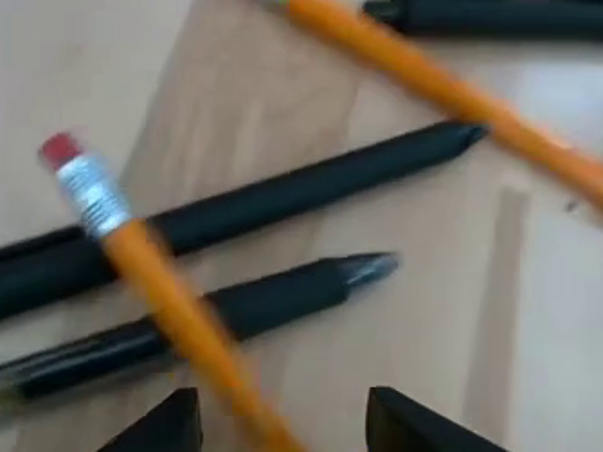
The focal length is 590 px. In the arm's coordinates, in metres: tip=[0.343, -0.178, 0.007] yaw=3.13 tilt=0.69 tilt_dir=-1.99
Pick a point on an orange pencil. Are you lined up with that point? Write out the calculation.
Orange pencil: at (195, 335)
Going straight down, the gripper lands at: (270, 420)
Gap right in the picture ~ -0.016 m
Gap up in the picture ~ 0.016 m
Picture right, in the arm's axes = (cos(yaw), sin(yaw)) = (cos(3.13), sin(3.13)) = (-1.000, 0.012)
Picture up, in the arm's axes = (-sin(yaw), cos(yaw)) = (-0.012, -1.000)
Move = gap right * picture right + gap up * picture up = -0.016 * (-1.000, 0.012) + 0.016 * (-0.012, -1.000) = (0.016, -0.016) m
Goal = tip + move = (0.343, -0.178) + (0.016, -0.016) = (0.359, -0.194) m
Distance to move = sqrt(0.016**2 + (-0.016)**2) = 0.023 m
Lined up (within 0.02 m)? 0.023 >= 0.02, so no
